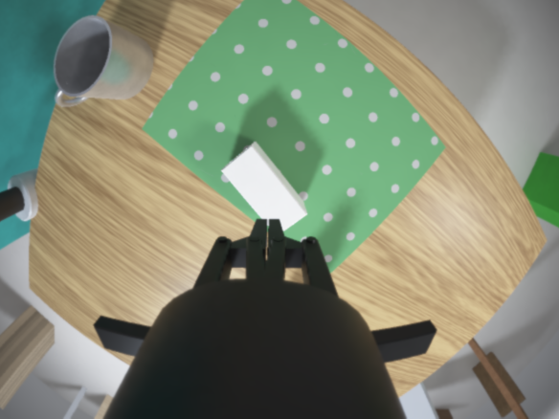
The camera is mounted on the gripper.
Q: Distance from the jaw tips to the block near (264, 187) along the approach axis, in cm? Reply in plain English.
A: The along-axis distance from the fingertips to the block near (264, 187) works out to 11.7 cm.
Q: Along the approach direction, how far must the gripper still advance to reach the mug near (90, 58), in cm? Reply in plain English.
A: Measured along the approach axis, the fingertips are short of the mug near (90, 58) by 13.2 cm.
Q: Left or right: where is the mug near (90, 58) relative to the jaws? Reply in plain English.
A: To line up with the mug near (90, 58), the gripper must shift left.
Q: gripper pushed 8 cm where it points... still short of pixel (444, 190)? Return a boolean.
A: true
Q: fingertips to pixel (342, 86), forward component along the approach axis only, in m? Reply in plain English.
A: The gripper's remaining advance to be level with pixel (342, 86) is 0.160 m.
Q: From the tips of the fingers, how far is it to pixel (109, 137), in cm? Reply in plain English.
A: From the end effector fingertips to pixel (109, 137) it is 28.5 cm.
